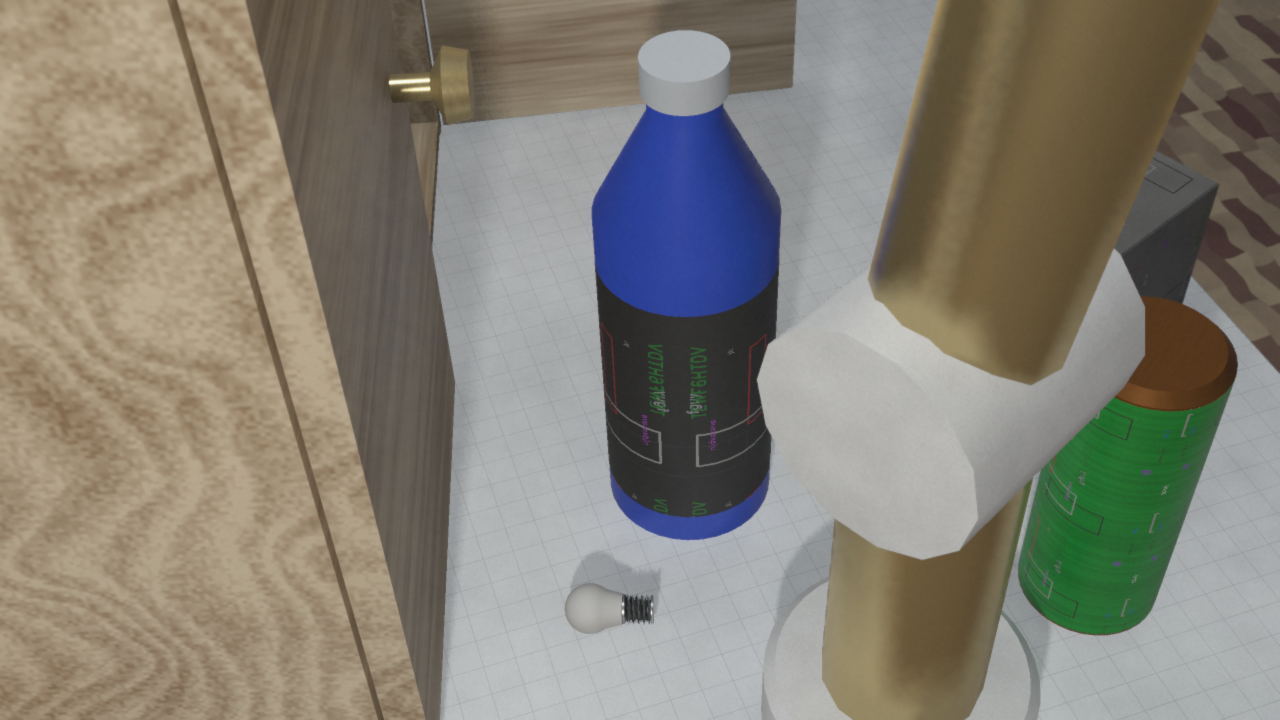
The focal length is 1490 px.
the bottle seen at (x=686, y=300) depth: 0.51 m
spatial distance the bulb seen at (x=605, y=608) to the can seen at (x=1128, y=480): 0.20 m
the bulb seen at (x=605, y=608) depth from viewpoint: 0.57 m
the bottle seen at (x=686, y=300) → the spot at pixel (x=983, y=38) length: 0.22 m
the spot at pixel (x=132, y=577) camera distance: 0.44 m
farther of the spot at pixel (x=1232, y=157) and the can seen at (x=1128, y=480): The spot at pixel (x=1232, y=157)
